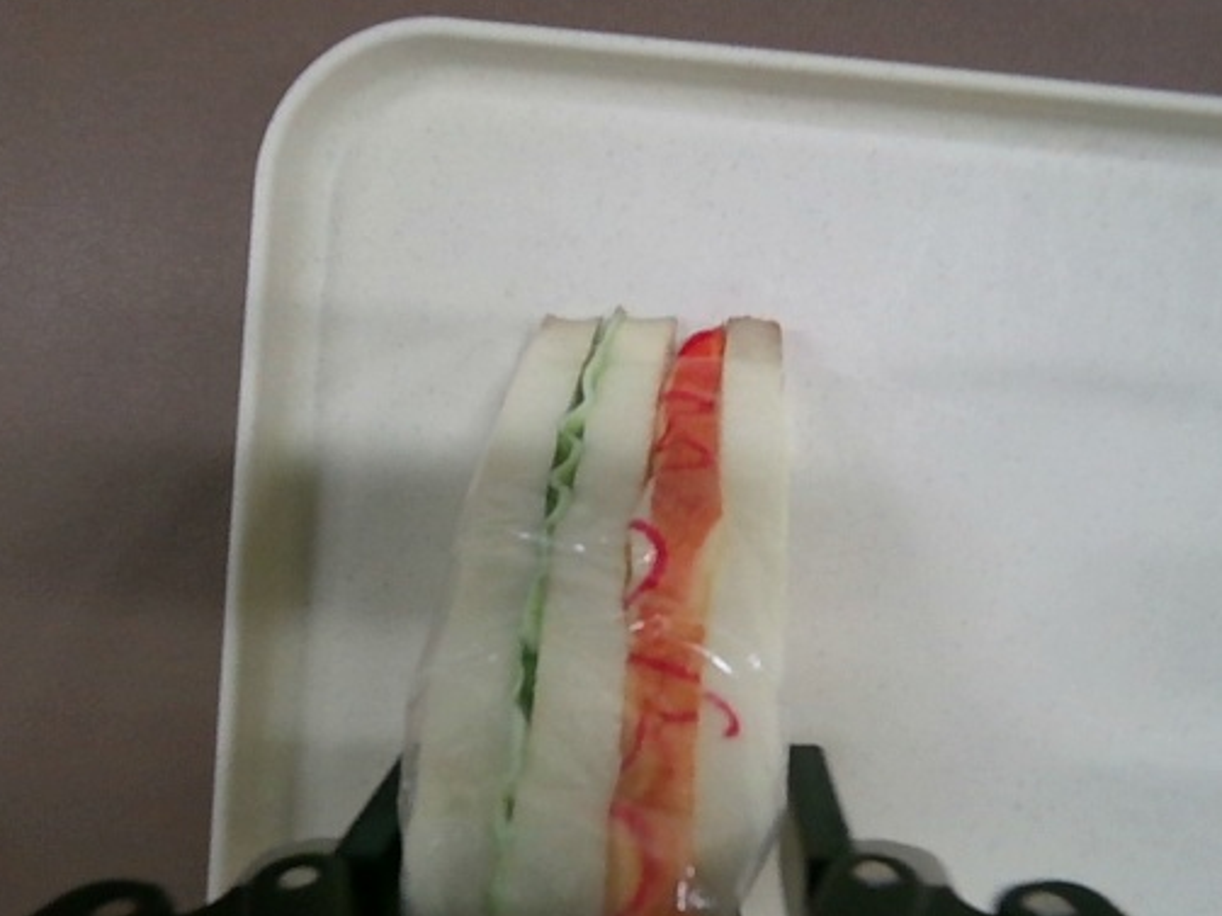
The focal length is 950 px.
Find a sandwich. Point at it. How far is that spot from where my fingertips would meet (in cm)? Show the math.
Where the fingertips would meet: pixel (619, 783), depth ≈ 16.3 cm
Sandwich: pixel (611, 688), depth ≈ 12.4 cm
Ahead = object depth - fingertip depth = 12.4 - 16.3 = -3.9 cm
Right of the fingertips ≈ 0.2 cm
Down from the fingertips ≈ -2.5 cm
Total distance = √(ahead² + right² + down²) = √((-3.9)² + 0.2² + (-2.5)²) = 4.6 cm
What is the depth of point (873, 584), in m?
0.195
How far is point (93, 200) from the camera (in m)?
0.193
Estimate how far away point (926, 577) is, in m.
0.195
